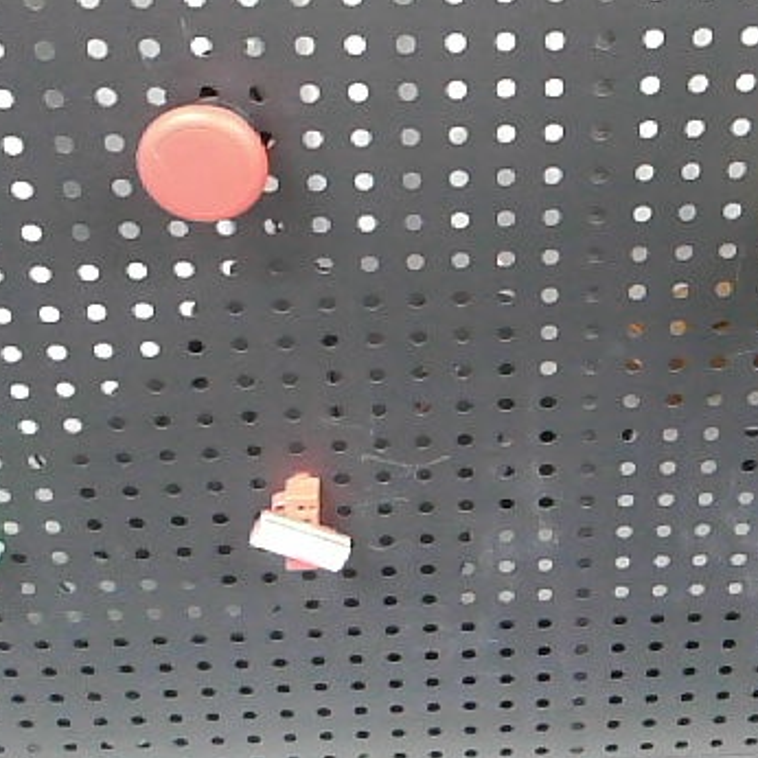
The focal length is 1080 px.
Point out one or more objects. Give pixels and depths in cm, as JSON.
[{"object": "black perforated pegboard panel", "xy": [542, 33], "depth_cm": 34.2}]
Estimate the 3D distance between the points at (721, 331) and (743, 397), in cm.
3.1
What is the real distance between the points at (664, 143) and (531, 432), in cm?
12.5
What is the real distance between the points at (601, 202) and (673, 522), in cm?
14.5
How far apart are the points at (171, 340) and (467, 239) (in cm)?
11.1
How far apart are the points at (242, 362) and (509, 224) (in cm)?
10.9
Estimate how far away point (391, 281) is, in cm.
38.0
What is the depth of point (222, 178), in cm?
33.0
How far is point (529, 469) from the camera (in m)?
0.419
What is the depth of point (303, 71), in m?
0.342
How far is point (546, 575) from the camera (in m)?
0.443
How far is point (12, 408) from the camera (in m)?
0.392
